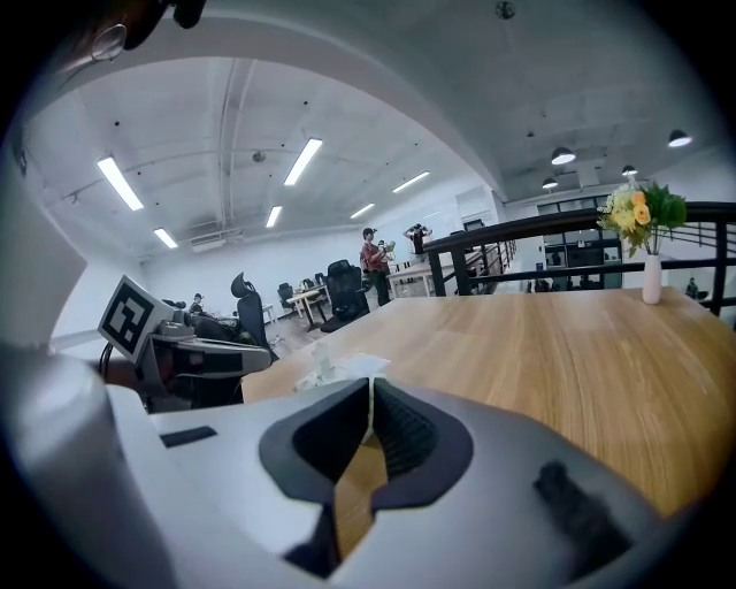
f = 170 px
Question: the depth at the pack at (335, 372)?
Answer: In this image, the depth of the pack at (335, 372) is roughly 27 centimetres.

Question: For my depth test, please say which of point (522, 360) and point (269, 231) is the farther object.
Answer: Of point (522, 360) and point (269, 231), the one sitting further away is point (269, 231).

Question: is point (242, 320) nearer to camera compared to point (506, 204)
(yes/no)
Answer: yes

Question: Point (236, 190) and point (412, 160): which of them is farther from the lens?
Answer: Out of point (236, 190) and point (412, 160), the one further from the camera is point (412, 160).

